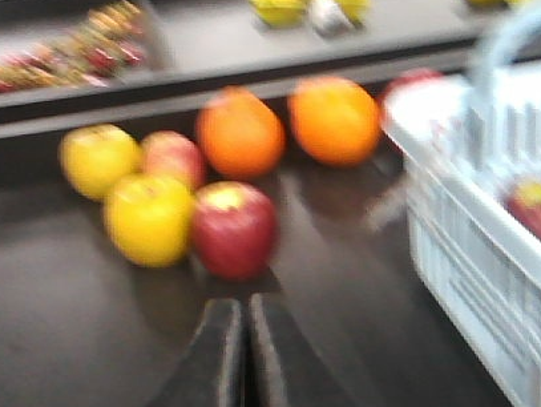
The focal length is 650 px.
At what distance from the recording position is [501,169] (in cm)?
55.7

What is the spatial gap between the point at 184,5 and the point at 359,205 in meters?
0.960

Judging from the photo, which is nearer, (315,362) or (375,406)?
(315,362)

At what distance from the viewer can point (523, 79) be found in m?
0.514

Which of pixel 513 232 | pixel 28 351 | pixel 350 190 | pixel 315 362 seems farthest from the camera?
pixel 350 190

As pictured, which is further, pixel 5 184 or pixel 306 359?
pixel 5 184

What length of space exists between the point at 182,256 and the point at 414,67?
0.399 meters

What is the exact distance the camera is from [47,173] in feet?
2.552

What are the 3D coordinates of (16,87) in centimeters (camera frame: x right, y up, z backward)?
(-41.6, 19.1, -106.6)

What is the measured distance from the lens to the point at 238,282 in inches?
22.97

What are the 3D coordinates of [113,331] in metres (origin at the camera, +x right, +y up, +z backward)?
(-0.126, -0.104, -0.535)

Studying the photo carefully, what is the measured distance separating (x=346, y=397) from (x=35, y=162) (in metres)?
0.744

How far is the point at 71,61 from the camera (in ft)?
3.708

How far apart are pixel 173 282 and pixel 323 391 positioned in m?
0.514

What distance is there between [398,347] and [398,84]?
0.420 m

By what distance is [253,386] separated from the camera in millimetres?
98

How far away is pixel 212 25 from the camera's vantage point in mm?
1327

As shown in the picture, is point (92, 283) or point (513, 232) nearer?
point (513, 232)

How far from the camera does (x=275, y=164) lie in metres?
0.771

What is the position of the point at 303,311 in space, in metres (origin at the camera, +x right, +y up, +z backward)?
(0.028, -0.088, -0.539)

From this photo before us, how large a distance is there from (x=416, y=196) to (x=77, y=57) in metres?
0.807

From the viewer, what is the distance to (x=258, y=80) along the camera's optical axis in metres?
0.892

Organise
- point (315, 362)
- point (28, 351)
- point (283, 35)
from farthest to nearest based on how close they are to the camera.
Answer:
point (283, 35), point (28, 351), point (315, 362)
